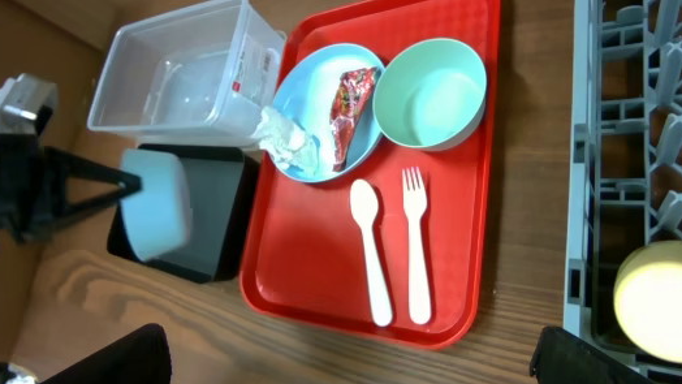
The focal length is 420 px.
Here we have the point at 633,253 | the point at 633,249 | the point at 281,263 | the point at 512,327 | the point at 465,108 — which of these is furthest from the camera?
the point at 281,263

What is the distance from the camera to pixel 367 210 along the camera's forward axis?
0.466m

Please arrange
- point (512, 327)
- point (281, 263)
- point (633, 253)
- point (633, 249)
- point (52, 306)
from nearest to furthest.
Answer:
point (633, 253) → point (633, 249) → point (512, 327) → point (281, 263) → point (52, 306)

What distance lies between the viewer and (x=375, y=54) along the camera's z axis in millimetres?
529

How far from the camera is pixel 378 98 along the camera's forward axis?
451 mm

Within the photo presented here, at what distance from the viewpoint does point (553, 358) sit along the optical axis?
0.086 meters

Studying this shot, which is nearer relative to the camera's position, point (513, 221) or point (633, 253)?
point (633, 253)

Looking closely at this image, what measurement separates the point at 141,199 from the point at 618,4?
0.483 metres

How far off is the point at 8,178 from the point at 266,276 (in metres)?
0.289

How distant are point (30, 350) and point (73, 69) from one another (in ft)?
1.911

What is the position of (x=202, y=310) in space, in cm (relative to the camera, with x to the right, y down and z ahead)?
(-18.9, 16.2, 58.1)

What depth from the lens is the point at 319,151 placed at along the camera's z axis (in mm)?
534

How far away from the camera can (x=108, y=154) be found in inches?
32.57

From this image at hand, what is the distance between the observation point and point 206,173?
64.4cm

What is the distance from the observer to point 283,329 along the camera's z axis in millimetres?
500

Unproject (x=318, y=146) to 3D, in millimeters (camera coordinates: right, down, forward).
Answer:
(-28, -58, 537)

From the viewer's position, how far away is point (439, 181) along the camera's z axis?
0.439 m

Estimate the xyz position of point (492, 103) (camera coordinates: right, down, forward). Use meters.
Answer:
(0.152, -0.089, 0.417)

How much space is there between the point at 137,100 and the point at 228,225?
35.9 centimetres

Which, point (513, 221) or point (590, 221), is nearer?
point (590, 221)

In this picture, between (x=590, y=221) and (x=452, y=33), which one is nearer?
(x=590, y=221)

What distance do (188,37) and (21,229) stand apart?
0.437m

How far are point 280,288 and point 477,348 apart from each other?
0.789ft
